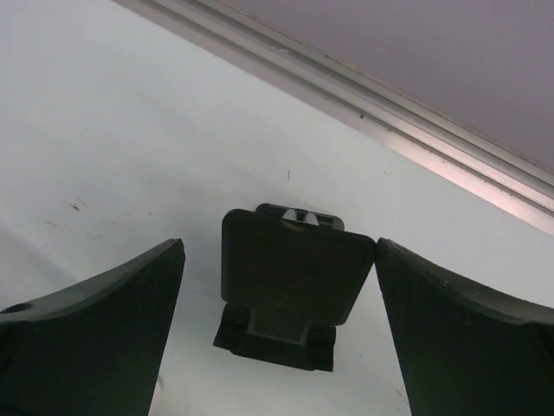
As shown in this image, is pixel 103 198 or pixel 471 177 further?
pixel 471 177

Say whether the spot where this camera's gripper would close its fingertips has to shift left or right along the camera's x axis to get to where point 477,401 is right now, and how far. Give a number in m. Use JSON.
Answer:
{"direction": "right", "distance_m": 0.046}

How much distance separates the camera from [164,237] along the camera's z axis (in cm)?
26.5

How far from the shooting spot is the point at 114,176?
0.900 feet

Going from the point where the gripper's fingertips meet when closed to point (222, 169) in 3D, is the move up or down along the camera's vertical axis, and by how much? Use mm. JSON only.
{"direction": "up", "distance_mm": 50}

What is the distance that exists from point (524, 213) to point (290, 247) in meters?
0.245

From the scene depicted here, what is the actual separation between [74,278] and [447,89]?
0.345 metres

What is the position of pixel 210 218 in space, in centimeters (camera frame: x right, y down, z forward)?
(-5.5, 0.7, 26.8)

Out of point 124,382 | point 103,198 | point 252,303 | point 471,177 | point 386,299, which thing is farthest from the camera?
point 471,177

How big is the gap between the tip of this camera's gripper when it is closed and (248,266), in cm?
1.9

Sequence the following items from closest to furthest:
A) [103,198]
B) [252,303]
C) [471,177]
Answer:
1. [252,303]
2. [103,198]
3. [471,177]

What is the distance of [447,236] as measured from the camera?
26.6cm

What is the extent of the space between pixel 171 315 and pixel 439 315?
0.101 meters

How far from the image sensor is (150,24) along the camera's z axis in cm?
30.1

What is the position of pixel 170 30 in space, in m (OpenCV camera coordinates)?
(-0.105, -0.172, 0.321)

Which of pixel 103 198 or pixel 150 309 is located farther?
pixel 103 198

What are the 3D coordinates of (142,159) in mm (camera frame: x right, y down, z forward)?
(-114, -41, 277)

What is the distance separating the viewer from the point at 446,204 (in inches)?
10.66

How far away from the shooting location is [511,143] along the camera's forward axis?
0.308 metres

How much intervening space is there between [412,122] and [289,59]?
13.0 centimetres

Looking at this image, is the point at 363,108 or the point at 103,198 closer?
the point at 103,198

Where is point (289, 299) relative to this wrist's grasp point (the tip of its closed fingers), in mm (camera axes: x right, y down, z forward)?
(5, 27, 19)

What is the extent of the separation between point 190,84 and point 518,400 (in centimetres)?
29.5

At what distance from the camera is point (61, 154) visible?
0.911 feet

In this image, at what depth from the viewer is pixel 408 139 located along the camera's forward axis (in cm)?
29.8

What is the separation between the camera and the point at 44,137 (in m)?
0.280

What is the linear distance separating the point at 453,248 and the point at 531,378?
22.4cm
